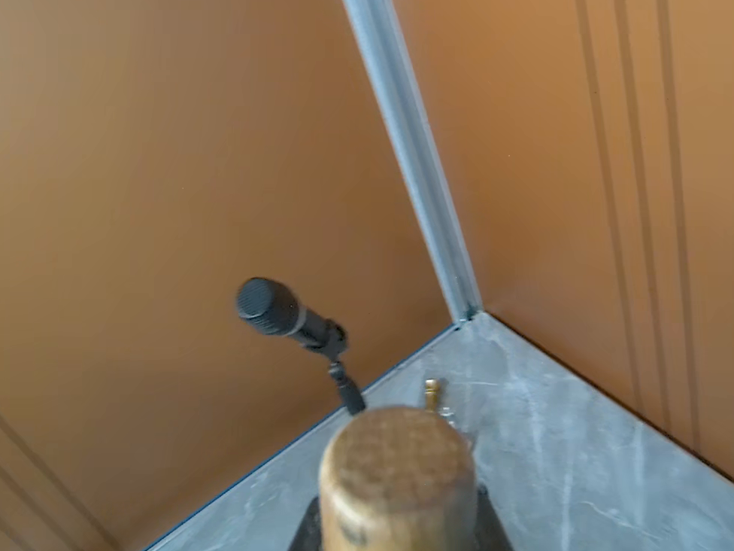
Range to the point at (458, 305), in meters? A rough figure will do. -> ~0.88 meters.
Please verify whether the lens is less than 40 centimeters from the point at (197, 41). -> No.
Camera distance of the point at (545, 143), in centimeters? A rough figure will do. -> ~51 centimeters.
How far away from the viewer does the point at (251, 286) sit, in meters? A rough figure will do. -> ~0.45 meters.
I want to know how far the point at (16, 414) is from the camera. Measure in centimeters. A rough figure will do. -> ~67 centimeters.
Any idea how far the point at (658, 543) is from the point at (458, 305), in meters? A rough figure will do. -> ~0.45 meters.
